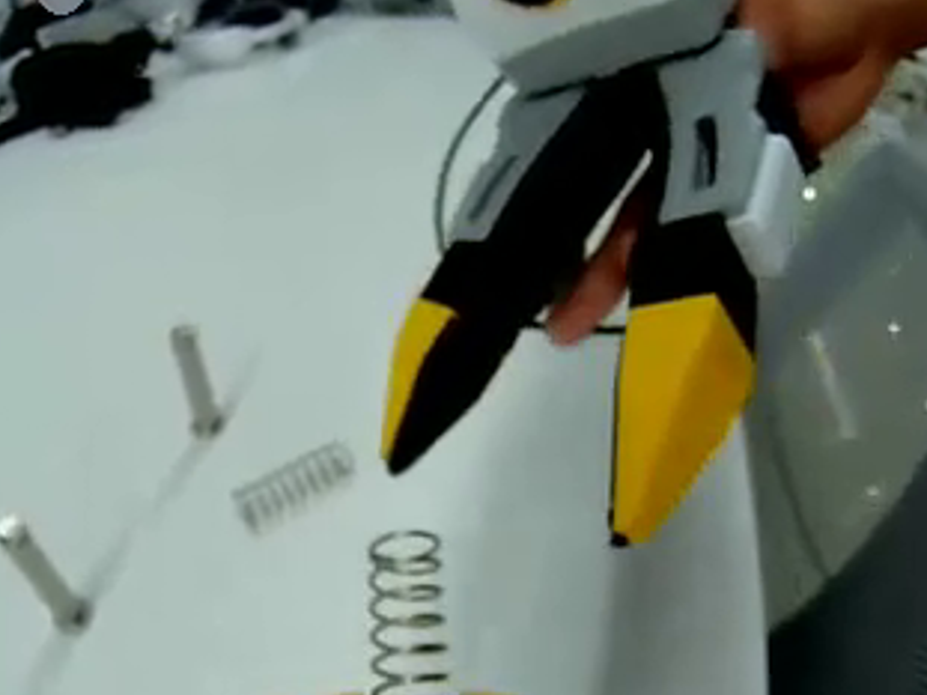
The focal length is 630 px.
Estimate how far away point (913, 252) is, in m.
0.238
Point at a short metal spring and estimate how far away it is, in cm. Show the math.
Pixel: (278, 493)
Endpoints: (239, 516), (350, 457)
Size in pixels = √((350 - 239)² + (516 - 457)²) = 126 px
Physical size ≈ 5.5 cm
Depth = focal length × physical size / size in pixels = 630 × 5.5 / 126 = 27.5 cm
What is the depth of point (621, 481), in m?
0.120
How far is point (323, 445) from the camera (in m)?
0.281
